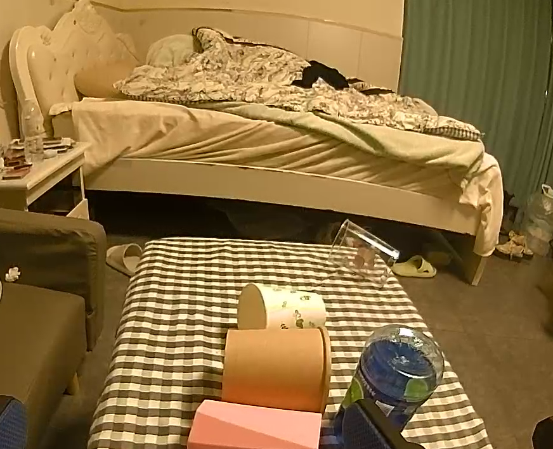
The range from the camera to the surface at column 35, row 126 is 1.24 m.
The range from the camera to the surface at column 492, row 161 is 1.56 m.
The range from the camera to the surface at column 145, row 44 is 2.60 m.
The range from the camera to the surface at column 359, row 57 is 2.76 m.
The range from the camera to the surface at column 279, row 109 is 1.50 m.
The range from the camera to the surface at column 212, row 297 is 0.48 m.
